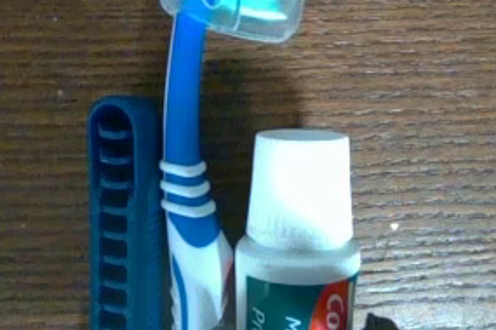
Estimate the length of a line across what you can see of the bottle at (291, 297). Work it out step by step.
Real size ≈ 1.8 cm
Endpoints: (237, 297), (352, 297)
Size in the image = 352 − 237 = 115 px
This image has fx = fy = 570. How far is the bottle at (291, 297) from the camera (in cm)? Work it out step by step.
Depth = focal length × real size ÷ size in the image = 570 × 1.8 ÷ 115 = 8.9 cm
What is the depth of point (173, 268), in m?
0.10
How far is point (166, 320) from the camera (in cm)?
10.6
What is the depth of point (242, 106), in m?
0.11
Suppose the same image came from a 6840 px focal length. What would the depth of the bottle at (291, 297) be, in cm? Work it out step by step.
Depth = focal length × real size ÷ size in the image = 6840 × 1.8 ÷ 115 = 107.1 cm
